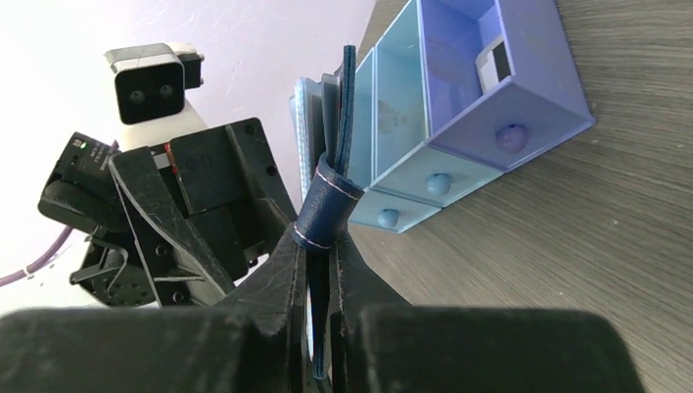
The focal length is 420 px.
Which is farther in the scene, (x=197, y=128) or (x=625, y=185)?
(x=197, y=128)

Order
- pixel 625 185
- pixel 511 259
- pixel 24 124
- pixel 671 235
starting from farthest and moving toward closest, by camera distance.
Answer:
pixel 24 124 → pixel 511 259 → pixel 625 185 → pixel 671 235

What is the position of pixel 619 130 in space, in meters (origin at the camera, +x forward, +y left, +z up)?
(0.254, -0.161, 0.039)

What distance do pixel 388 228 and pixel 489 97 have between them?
8.52 inches

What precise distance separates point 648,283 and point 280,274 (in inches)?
8.31

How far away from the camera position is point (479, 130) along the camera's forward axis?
280 millimetres

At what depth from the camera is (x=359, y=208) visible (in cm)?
38.7

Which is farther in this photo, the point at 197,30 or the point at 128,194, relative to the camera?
the point at 197,30

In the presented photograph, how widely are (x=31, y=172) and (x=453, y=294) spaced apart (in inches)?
26.98

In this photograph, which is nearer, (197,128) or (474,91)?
(197,128)

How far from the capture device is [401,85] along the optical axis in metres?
0.414

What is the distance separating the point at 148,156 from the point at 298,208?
0.570 m

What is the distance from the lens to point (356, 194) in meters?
0.111

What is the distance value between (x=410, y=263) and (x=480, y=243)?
94 mm

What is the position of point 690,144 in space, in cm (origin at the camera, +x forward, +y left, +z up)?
(21.9, -17.4, 2.6)

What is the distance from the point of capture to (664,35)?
0.243 m

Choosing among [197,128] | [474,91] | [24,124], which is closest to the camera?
[197,128]

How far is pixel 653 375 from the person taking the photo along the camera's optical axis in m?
0.210

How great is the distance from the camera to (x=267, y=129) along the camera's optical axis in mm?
751

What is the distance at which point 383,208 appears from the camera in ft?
1.266

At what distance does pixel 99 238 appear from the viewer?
32.9 centimetres

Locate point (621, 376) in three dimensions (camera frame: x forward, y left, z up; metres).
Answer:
(0.033, -0.021, -0.014)

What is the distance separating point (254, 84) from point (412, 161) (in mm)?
481
